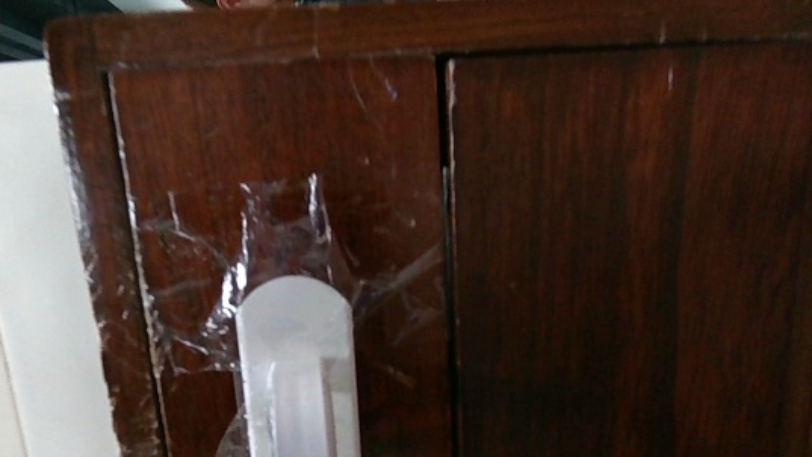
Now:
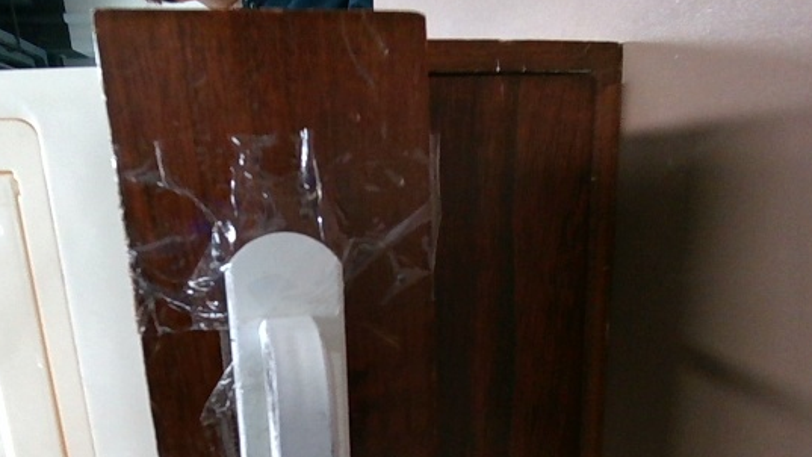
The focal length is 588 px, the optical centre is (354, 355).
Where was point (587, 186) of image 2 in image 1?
[797, 218]
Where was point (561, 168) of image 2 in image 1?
[758, 191]
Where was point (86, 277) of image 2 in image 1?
[41, 367]
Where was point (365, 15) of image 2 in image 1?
moved
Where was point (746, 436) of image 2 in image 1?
out of view
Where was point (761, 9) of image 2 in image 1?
out of view
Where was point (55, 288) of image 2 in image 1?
out of view
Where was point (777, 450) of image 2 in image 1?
out of view
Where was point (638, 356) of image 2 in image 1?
out of view
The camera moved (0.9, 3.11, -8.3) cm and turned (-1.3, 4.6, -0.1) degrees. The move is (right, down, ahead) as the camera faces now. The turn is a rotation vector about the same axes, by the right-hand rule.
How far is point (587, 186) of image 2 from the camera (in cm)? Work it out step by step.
Match in image 1: (797, 218)
Lens distortion: small
With the camera's turn undone = (797, 218) rotated by (1.3, -4.6, 0.1) degrees = (729, 212)
Parallax in x = 729 - 587 = 142 px
Pixels from centre = 729 - 354 = 375 px
Depth = (focal length * move right - pixels from centre * move ahead) / parallax = (588 * 0.9 - 375 * (-8.3)) / 142 = (529.2 - (-3112.5)) / 142 = 3641.7 / 142 = 25.6 cm
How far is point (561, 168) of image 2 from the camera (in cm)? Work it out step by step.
Match in image 1: (758, 191)
Lens distortion: small
With the camera's turn undone = (758, 191) rotated by (1.3, -4.6, 0.1) degrees = (695, 186)
Parallax in x = 695 - 561 = 134 px
Pixels from centre = 695 - 354 = 341 px
Depth = (focal length * move right - pixels from centre * move ahead) / parallax = (588 * 0.9 - 341 * (-8.3)) / 134 = (529.2 - (-2830.3)) / 134 = 3359.5 / 134 = 25.1 cm
